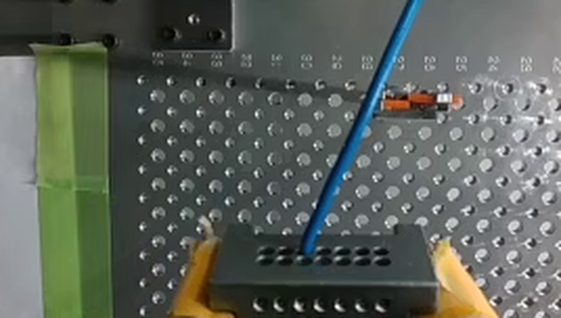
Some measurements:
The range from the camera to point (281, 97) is forty-two centimetres.
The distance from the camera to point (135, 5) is forty-three centimetres.
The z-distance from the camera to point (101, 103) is forty-four centimetres.
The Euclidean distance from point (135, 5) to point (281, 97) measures eleven centimetres.
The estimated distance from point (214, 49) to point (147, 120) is seven centimetres.
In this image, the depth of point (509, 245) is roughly forty-one centimetres.
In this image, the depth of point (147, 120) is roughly forty-three centimetres.
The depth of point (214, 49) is forty-two centimetres.
